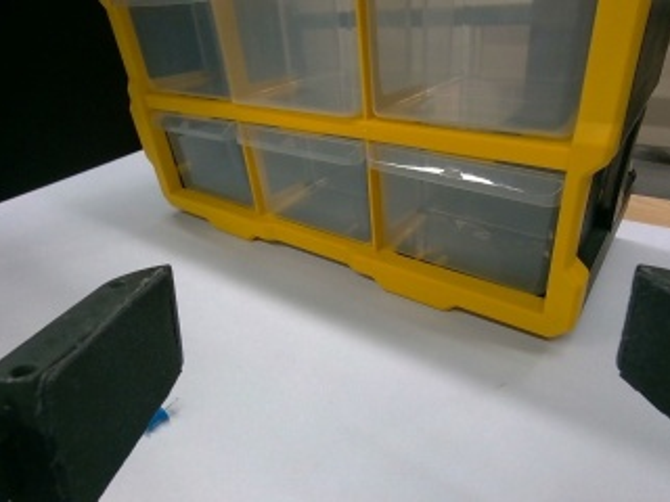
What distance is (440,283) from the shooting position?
0.282 meters

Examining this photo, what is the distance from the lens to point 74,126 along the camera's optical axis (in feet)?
3.331

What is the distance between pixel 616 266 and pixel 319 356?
0.218 m

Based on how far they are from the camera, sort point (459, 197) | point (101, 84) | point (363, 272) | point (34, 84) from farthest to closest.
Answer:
point (101, 84)
point (34, 84)
point (363, 272)
point (459, 197)

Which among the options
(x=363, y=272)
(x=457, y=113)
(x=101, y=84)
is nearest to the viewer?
(x=457, y=113)

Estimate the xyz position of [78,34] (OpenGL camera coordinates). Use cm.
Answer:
(-53.3, 45.3, -97.1)

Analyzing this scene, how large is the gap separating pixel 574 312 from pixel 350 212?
0.159 meters

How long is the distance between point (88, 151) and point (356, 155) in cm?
96.8

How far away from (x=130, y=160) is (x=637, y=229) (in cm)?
61.3

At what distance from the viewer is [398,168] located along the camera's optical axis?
0.266 meters

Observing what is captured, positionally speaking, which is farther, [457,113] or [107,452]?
[457,113]

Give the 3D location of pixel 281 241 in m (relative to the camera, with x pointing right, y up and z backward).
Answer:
(-0.045, 0.008, -0.396)

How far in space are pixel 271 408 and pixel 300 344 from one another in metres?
0.050

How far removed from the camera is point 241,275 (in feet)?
1.181

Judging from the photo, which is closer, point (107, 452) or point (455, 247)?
point (107, 452)

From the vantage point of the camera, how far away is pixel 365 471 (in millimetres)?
208

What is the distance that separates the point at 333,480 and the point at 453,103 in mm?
194

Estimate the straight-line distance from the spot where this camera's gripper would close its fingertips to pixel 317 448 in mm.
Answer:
144

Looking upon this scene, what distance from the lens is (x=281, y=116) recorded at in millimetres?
310

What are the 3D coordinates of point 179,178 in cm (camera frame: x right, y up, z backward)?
(-15.3, 7.2, -45.8)

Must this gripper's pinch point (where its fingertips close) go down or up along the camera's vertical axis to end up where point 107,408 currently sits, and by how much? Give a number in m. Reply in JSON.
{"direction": "down", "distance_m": 0.017}

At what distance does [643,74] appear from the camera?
217mm

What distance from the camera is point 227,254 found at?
39.0 cm

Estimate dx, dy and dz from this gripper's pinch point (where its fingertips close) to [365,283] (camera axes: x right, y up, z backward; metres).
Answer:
(0.008, -0.017, -0.219)

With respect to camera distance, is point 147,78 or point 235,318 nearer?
point 235,318

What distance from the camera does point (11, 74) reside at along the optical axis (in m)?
0.901

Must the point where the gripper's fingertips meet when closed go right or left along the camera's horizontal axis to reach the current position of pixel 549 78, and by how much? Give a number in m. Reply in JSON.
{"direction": "right", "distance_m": 0.082}
